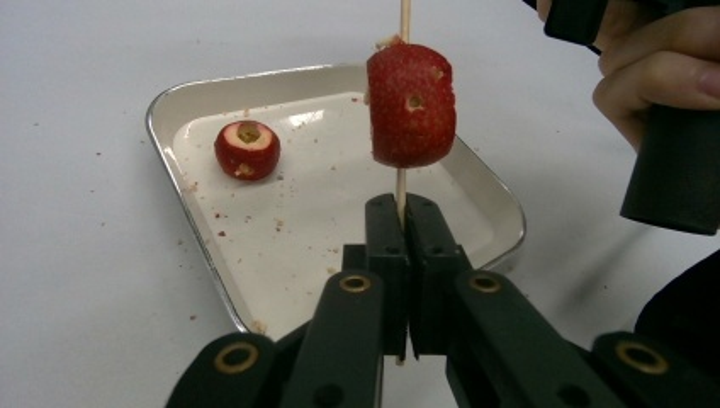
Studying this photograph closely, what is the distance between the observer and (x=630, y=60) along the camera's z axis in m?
0.115

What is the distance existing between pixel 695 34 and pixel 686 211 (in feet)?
0.159

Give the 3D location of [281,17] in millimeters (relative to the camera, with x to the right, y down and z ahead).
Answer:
(-62, -144, 284)

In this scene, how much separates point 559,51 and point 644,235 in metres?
0.248

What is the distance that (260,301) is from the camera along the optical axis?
0.141 metres

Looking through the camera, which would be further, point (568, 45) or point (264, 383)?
point (568, 45)

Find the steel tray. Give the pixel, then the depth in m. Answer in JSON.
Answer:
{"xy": [250, 254], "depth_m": 0.152}

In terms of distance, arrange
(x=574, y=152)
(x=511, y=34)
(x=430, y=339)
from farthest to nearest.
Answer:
(x=511, y=34) → (x=574, y=152) → (x=430, y=339)

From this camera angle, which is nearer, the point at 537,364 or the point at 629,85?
the point at 537,364

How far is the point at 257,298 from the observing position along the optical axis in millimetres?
142

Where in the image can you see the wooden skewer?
[403,181]

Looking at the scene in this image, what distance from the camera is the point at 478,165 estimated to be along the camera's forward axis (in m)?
0.206

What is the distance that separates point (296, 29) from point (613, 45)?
22.0 cm

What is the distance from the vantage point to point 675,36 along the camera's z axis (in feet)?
0.335

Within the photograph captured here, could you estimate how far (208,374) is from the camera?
0.170 feet

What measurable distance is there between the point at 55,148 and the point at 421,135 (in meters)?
0.171

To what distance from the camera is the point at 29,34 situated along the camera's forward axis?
20.2 centimetres

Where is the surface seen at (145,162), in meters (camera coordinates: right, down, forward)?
(-0.100, -0.019, 0.170)

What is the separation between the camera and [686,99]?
0.330ft
